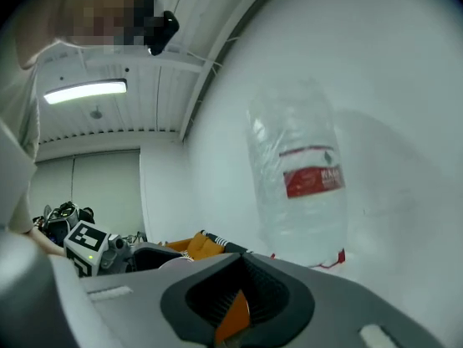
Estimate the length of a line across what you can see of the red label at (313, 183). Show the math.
Physical size ≈ 5.5 cm
Endpoints: (311, 166), (315, 194)
Apparent size = √((315 − 311)² + (194 − 166)²) = 28 px
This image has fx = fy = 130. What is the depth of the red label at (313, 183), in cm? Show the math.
Depth = focal length × physical size / apparent size = 130 × 5.5 / 28 = 25.5 cm
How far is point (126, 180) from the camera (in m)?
2.19
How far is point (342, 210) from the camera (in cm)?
24.5
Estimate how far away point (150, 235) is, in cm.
212.8
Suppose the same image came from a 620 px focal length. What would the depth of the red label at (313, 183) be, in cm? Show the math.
Depth = focal length × physical size / apparent size = 620 × 5.5 / 28 = 121.8 cm
